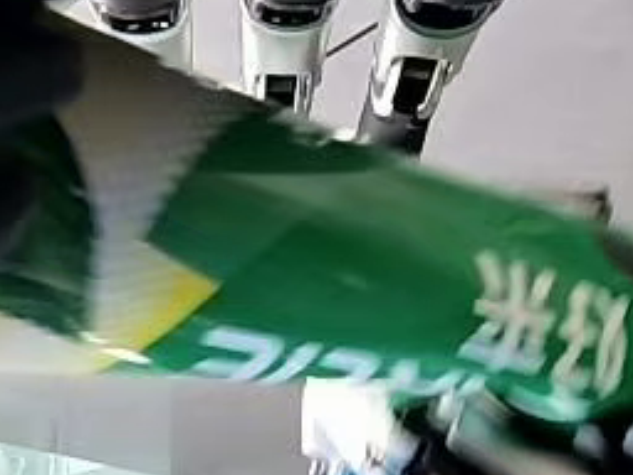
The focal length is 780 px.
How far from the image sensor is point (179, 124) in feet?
0.39

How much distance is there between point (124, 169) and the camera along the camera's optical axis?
110 millimetres

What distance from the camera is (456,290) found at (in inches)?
5.84

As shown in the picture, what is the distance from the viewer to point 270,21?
147 mm

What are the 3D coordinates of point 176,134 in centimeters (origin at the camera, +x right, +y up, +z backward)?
(-2.1, 1.5, -11.7)

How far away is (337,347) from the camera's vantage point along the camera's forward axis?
0.14 m

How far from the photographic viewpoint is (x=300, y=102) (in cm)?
17.0

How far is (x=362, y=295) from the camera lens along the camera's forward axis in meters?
0.14

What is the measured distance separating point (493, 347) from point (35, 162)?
9.6 centimetres

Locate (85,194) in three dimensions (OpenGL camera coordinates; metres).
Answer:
(-0.032, 0.006, -0.107)

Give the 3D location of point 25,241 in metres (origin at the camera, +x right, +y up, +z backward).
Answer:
(-0.040, 0.000, -0.104)

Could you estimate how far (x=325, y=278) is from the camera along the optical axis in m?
0.13

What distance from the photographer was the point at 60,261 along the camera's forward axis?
0.353ft
